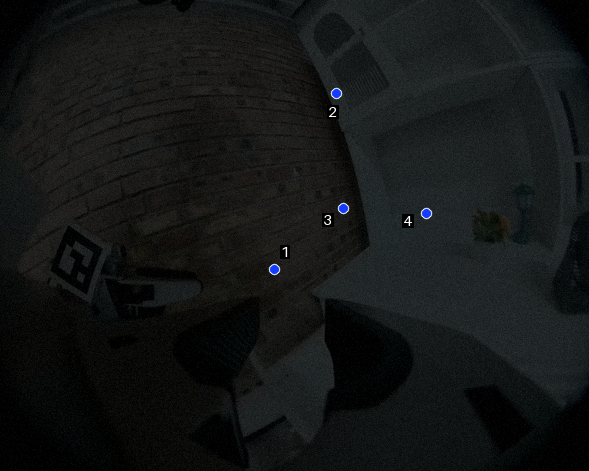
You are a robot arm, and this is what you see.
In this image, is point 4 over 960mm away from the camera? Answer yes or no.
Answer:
no
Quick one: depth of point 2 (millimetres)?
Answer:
438
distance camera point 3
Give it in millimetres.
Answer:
705
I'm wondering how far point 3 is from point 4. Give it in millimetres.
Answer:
406
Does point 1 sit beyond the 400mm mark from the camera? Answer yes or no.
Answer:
yes
